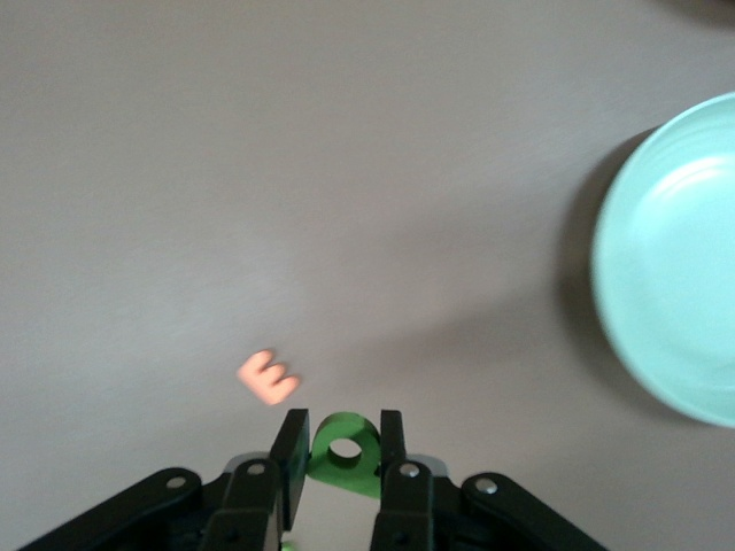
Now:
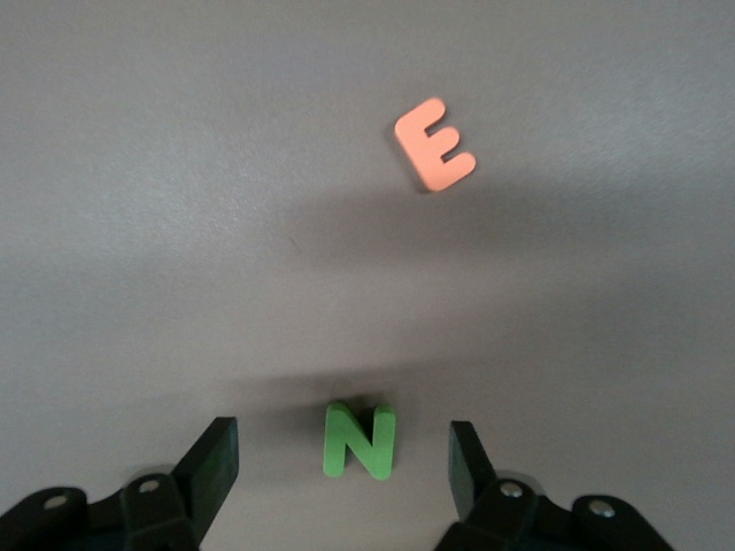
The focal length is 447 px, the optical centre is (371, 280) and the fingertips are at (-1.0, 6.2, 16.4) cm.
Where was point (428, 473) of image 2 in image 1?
out of view
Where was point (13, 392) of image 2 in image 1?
out of view
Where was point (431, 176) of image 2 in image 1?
[268, 398]
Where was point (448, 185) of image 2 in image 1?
[280, 399]
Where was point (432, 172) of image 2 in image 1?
[268, 396]
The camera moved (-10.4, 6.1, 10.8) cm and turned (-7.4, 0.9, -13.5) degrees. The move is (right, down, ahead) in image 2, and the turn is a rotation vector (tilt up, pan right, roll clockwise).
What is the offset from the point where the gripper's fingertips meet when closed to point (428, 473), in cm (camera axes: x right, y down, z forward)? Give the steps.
Same point in image 1: out of view, so can't triangulate
Depth by eye ~ 20.0 cm
Right of the camera = (x - centre x) * depth / focal length = (428 - 371) * 20.0 / 447 = 2.6 cm
Down from the camera = (y - centre y) * depth / focal length = (473 - 280) * 20.0 / 447 = 8.6 cm
Offset = (right, down, depth) - fingertips = (2.6, 8.6, 20.0) - (-1.0, 6.2, 16.4) = (3.6, 2.4, 3.6) cm
Between the fingers? no
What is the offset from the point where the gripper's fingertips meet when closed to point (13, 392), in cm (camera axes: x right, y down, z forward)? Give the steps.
Same point in image 1: out of view, so can't triangulate
Depth by eye ~ 19.2 cm
Right of the camera ~ -15.6 cm
Down from the camera ~ 4.9 cm
Offset = (right, down, depth) - fingertips = (-15.6, 4.9, 19.2) - (-1.0, 6.2, 16.4) = (-14.6, -1.3, 2.8) cm
Between the fingers? no
